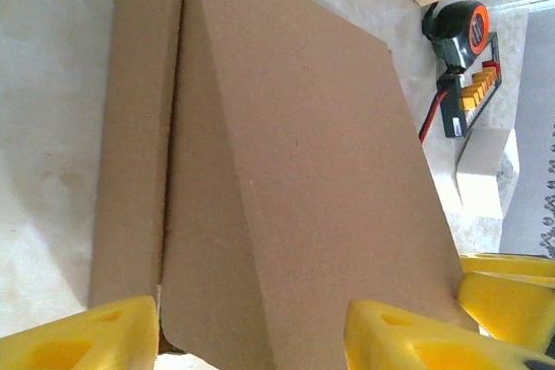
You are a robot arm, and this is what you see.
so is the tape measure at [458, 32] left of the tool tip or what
nope
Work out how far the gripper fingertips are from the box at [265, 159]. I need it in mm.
I estimate 55 millimeters.
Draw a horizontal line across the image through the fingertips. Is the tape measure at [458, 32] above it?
Yep.
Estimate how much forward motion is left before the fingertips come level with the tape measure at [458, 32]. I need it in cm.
Roughly 31.5 centimeters.
